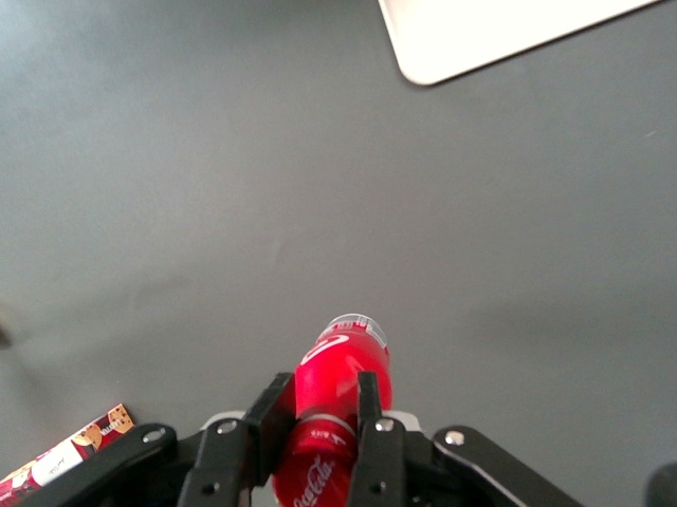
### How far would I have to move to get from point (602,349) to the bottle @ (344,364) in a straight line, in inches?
Best guess: 19 in.

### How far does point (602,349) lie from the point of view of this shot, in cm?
Point (602,349) sits about 51 cm away.

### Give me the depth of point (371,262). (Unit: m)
Roughly 0.54 m.

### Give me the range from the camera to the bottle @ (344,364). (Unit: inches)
Roughly 7 in.

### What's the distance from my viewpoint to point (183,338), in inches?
23 in.

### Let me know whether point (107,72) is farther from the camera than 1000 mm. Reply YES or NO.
NO.

